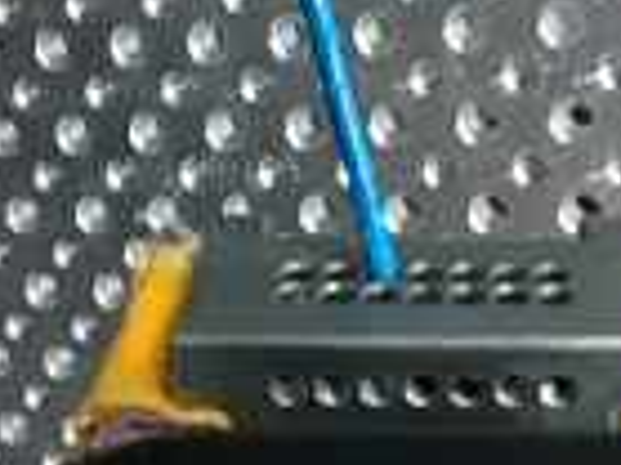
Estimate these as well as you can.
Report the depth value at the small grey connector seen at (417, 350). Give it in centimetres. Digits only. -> 10.9
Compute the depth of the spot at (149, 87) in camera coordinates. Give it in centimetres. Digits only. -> 31.3
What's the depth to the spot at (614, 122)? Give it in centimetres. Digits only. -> 27.0
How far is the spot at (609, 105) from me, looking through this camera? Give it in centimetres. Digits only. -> 26.9
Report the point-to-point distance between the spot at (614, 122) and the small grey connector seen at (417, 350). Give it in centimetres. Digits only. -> 17.3
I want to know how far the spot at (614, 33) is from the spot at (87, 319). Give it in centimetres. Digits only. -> 15.8
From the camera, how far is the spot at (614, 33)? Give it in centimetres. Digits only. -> 26.3
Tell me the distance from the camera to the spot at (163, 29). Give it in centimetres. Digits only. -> 30.6
